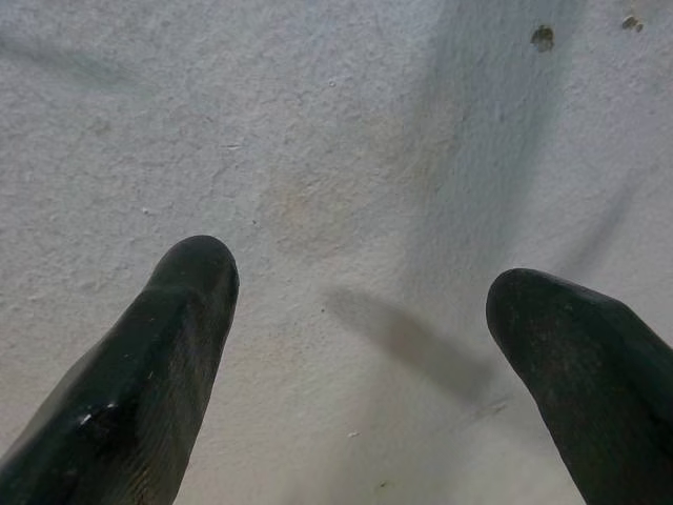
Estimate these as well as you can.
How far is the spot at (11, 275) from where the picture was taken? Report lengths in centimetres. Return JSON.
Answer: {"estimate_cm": 11.5}
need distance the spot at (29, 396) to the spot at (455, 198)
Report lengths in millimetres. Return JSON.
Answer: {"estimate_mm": 156}
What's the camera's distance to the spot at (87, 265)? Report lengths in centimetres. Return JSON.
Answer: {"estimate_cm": 12.1}
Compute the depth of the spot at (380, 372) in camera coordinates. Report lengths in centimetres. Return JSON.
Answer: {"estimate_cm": 19.5}
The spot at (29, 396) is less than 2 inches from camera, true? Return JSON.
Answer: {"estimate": false}
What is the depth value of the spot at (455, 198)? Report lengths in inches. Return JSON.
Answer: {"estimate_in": 6.0}
